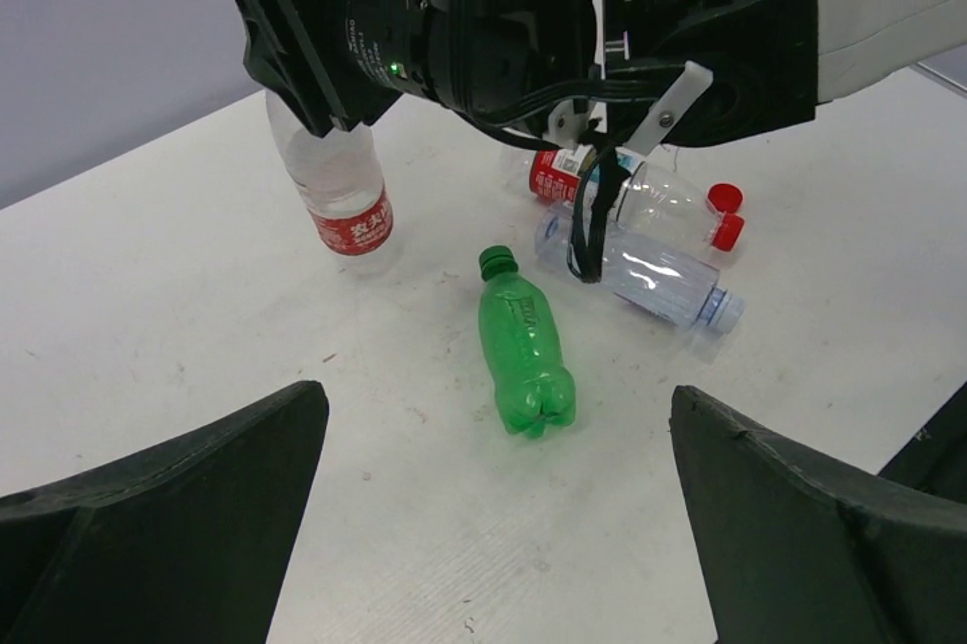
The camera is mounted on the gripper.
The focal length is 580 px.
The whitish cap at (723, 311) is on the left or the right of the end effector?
Right

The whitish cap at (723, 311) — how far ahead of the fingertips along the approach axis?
8.7 in

